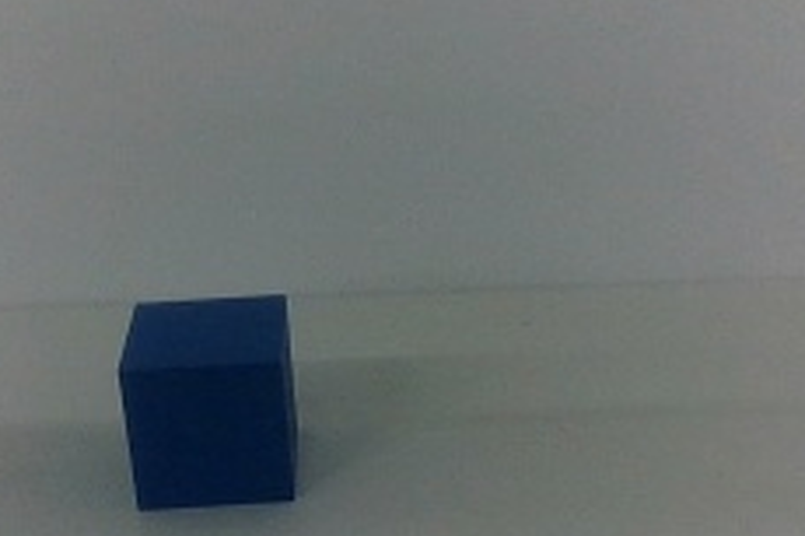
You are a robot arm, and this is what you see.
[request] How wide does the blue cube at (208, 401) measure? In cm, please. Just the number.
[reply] 5.2
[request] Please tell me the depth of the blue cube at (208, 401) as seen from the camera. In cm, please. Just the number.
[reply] 48.9
